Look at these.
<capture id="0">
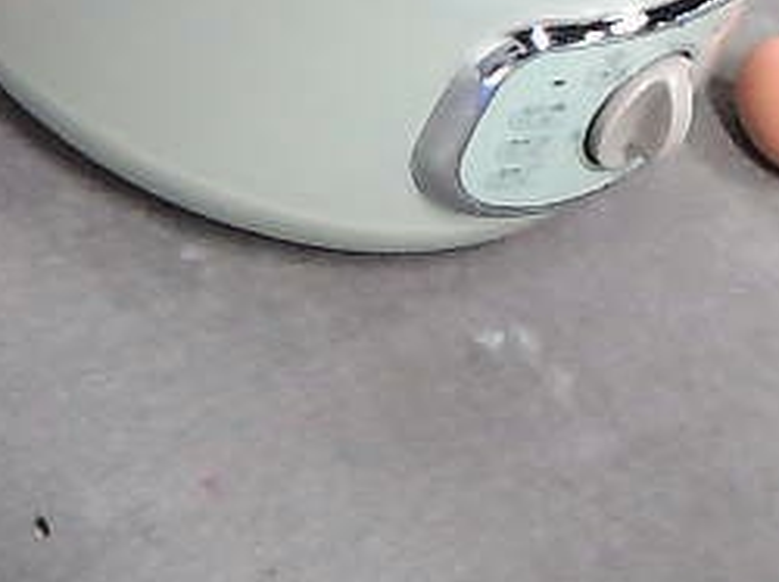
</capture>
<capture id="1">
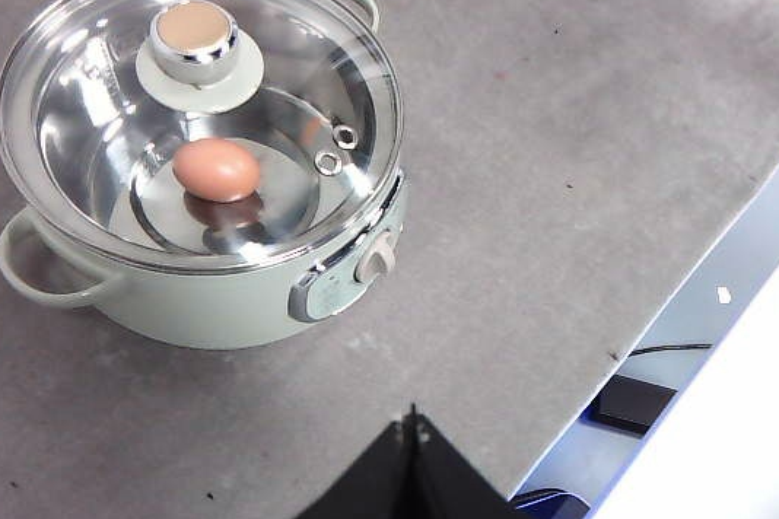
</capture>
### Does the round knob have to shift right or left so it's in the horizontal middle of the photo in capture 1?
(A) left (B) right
B

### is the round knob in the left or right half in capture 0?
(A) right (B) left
A

